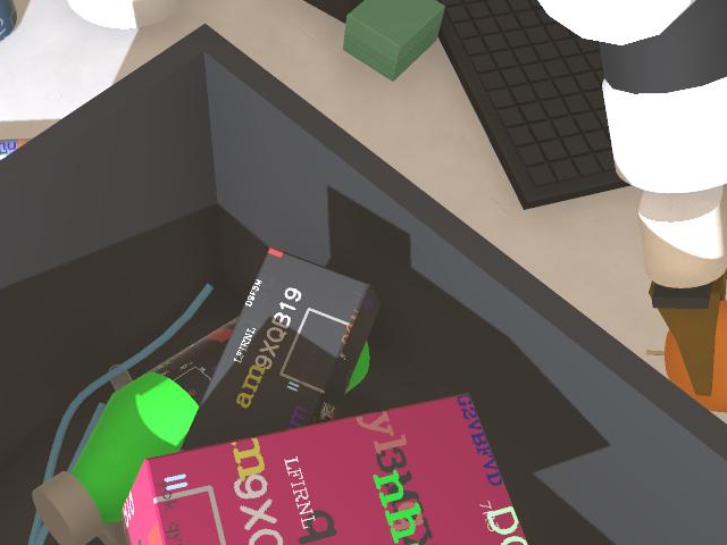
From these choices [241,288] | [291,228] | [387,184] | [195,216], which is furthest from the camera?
[241,288]

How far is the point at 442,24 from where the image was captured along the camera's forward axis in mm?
660

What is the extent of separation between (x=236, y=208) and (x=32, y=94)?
0.873 ft

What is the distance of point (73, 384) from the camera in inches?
17.89

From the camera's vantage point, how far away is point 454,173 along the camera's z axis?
604 millimetres

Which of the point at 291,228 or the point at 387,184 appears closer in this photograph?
the point at 387,184

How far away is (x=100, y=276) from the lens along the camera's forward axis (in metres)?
0.400

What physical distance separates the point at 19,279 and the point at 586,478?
270mm

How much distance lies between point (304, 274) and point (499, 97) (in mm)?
373

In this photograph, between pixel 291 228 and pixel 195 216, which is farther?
pixel 195 216

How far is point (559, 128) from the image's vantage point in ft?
2.016

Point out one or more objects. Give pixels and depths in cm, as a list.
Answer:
- block (392,33): 61.4 cm

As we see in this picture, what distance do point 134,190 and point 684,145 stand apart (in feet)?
0.821

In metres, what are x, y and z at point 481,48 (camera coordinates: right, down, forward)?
(0.096, -0.183, 0.648)

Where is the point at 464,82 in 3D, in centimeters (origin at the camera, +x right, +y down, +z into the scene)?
(8.1, -15.4, 64.1)

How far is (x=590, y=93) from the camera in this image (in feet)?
2.086

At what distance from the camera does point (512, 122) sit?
613 mm

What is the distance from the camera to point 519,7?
67.6cm
